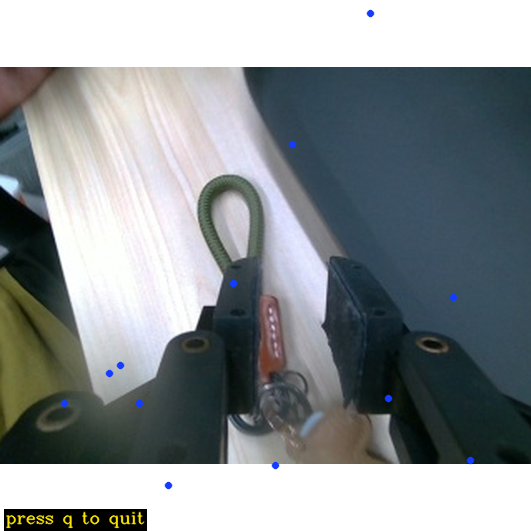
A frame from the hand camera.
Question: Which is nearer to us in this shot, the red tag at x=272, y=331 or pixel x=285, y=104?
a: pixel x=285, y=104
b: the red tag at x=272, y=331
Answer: b

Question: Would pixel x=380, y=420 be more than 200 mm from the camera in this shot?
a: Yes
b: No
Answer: b

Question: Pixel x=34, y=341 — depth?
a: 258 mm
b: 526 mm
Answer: a

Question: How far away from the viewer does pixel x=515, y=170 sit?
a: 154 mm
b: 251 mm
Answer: a

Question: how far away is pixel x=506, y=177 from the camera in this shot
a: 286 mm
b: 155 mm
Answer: b

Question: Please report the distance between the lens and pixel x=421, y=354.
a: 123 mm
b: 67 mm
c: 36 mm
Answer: b

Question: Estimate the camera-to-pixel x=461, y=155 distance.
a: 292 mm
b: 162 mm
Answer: b

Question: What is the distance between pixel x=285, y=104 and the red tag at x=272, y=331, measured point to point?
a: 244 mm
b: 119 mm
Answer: b

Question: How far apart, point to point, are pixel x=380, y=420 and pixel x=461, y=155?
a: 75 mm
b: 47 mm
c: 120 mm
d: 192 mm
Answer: c

